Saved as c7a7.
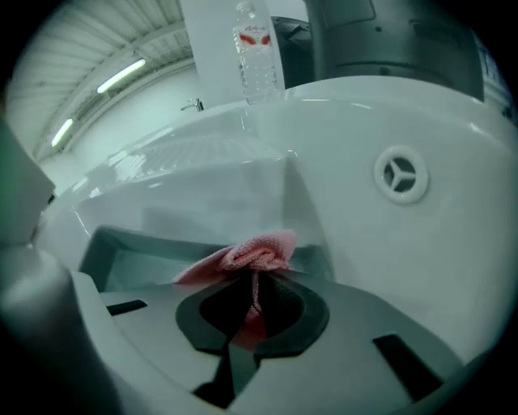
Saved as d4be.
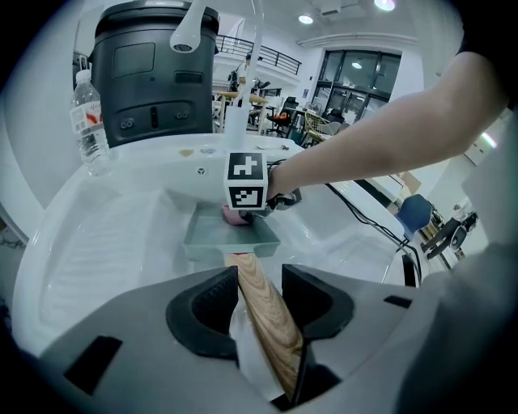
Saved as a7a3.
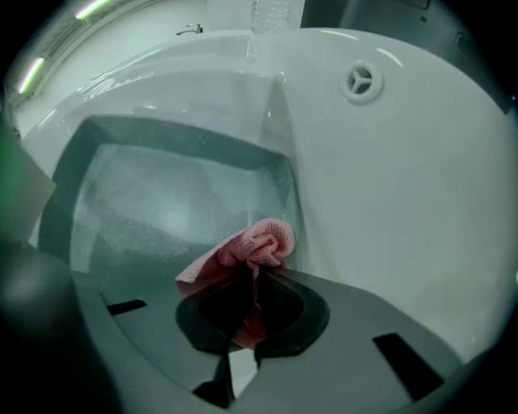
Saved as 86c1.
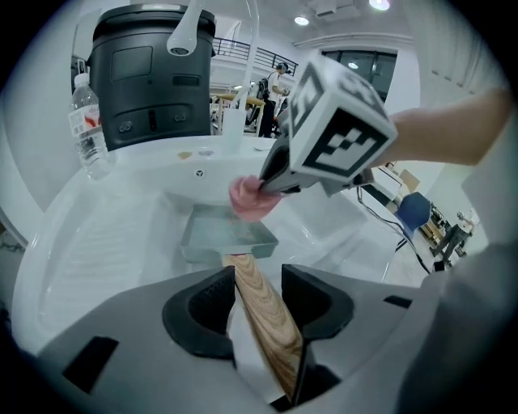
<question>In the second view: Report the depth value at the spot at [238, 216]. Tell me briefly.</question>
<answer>11.8 inches or so.</answer>
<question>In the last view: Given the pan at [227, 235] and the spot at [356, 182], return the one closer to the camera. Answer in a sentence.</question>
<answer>It looks like the spot at [356, 182] is nearer.</answer>
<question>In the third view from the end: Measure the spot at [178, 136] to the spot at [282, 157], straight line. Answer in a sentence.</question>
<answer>That's roughly 12.4 inches.</answer>
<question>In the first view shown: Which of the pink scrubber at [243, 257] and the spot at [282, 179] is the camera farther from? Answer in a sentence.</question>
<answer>That would be the spot at [282, 179].</answer>
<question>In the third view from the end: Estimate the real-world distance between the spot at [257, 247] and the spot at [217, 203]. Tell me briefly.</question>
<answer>8.5 inches or so.</answer>
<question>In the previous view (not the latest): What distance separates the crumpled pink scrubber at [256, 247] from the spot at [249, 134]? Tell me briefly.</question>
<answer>Straight line: 5.1 inches.</answer>
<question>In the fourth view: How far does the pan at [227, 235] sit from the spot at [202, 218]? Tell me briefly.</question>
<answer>3.7 inches</answer>
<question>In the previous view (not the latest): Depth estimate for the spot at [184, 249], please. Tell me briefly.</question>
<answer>Maybe 3.4 inches.</answer>
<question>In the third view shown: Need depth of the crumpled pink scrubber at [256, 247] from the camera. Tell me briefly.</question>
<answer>About 3.8 inches from the camera.</answer>
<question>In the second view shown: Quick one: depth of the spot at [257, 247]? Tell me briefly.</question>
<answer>Depth: 7.2 inches.</answer>
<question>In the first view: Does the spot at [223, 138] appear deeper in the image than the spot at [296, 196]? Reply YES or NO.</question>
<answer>YES</answer>
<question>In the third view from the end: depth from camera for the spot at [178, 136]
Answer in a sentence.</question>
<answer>It's roughly 10.9 inches from the lens.</answer>
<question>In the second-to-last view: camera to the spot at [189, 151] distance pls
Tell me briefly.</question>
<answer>Maybe 3.9 inches.</answer>
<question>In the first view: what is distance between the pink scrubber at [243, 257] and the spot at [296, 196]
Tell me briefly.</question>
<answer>roughly 3.1 inches</answer>
